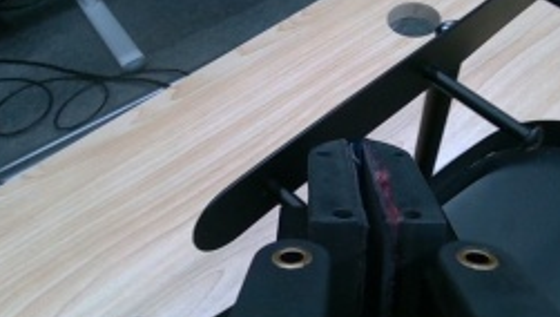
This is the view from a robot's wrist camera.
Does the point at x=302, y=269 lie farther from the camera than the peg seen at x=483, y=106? Nope
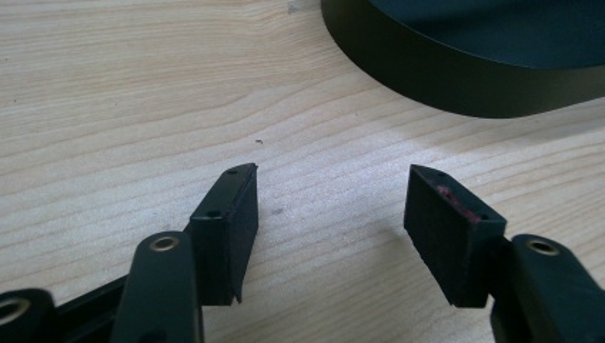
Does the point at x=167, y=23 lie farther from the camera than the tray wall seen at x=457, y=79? Yep
